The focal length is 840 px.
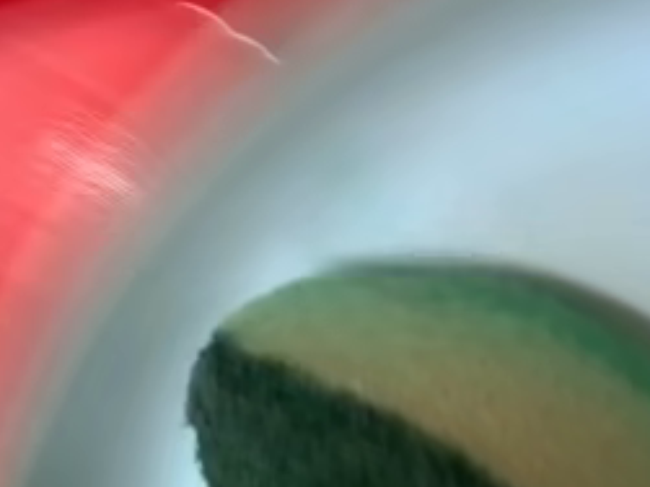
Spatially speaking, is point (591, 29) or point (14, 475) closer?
point (591, 29)

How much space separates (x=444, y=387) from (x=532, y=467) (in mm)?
12

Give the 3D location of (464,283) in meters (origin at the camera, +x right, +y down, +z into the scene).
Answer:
(0.015, 0.004, 0.088)

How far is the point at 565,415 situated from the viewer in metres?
0.08

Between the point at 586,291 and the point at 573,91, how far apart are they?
0.02 m

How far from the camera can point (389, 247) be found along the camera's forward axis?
8.9 centimetres

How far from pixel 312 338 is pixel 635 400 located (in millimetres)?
35

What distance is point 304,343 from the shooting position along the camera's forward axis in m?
0.09

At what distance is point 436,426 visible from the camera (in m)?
0.08

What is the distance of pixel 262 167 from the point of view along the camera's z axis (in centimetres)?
9.0

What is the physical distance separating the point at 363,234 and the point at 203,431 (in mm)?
29

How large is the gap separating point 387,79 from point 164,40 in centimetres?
2.5

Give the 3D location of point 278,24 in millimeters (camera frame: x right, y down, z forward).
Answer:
(-5, -22, 88)

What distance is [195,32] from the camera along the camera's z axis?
0.09 meters

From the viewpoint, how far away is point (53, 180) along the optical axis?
99mm

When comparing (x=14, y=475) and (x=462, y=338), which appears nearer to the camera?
(x=462, y=338)

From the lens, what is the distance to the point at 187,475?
98 mm

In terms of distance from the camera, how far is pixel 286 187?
0.09m

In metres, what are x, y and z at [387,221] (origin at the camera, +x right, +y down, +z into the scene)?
(0.007, -0.002, 0.088)

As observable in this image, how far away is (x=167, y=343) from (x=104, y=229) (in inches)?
0.57
